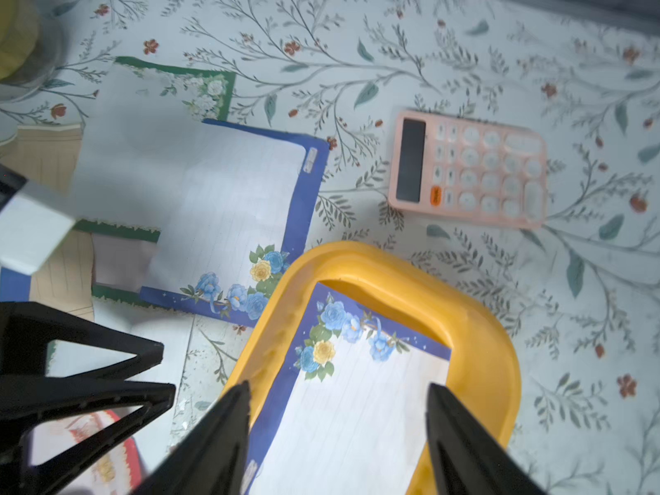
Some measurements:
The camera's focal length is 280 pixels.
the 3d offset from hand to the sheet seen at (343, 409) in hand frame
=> 0.0cm to the left, 12.2cm down, 8.1cm forward.
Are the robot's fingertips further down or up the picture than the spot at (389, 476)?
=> Up.
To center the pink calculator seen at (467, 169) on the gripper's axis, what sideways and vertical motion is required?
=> 11.3cm to the right, 3.1cm up.
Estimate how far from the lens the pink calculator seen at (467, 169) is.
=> 25.5cm.
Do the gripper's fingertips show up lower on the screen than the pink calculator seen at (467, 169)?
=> Yes.
